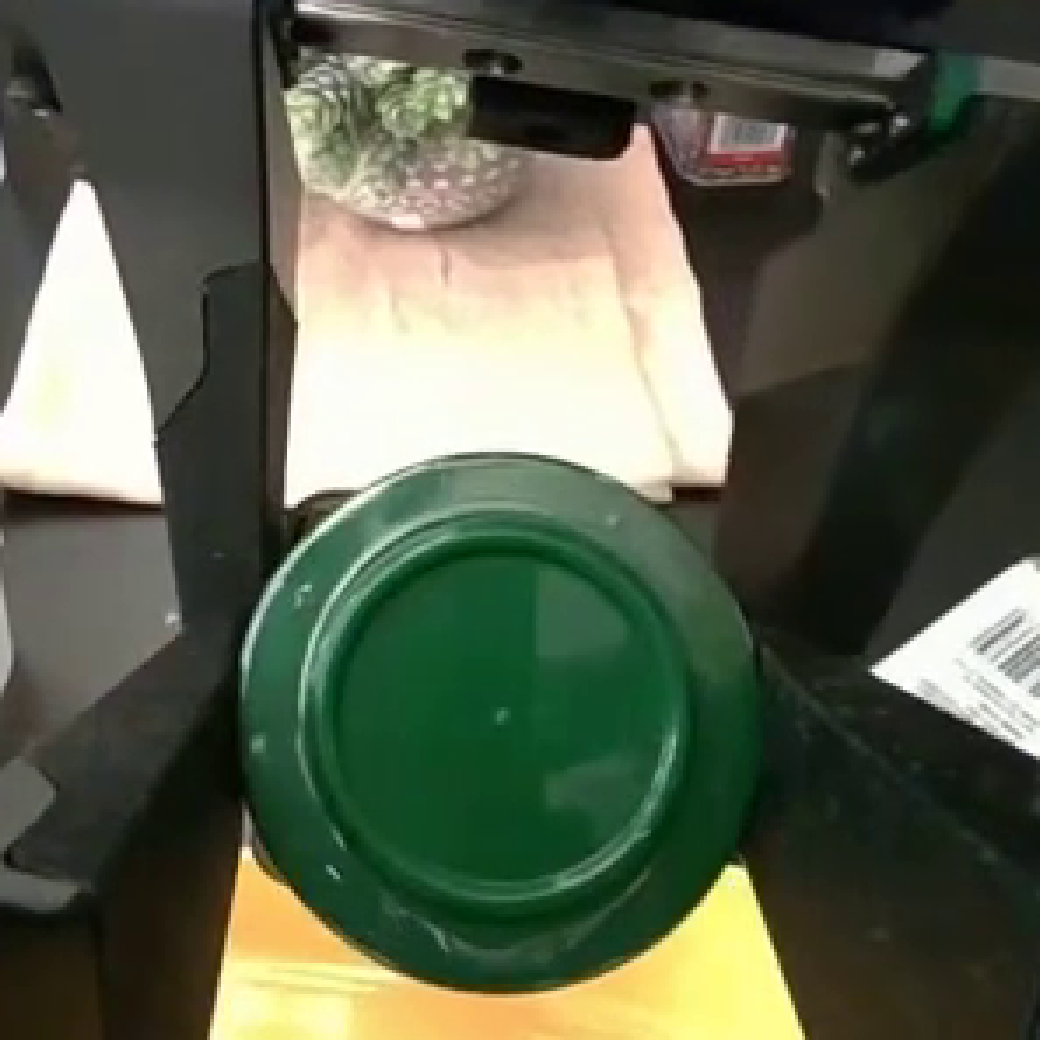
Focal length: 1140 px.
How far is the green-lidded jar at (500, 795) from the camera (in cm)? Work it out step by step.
Physical span ≈ 4.4 cm
Endpoints: (500, 453), (500, 992)
Apparent span = 992 - 453 = 539 px
Depth = focal length · physical span / apparent span = 1140 · 4.4 / 539 = 9.3 cm
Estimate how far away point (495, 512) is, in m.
0.097
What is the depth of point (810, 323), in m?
0.124
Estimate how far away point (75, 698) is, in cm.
31.3
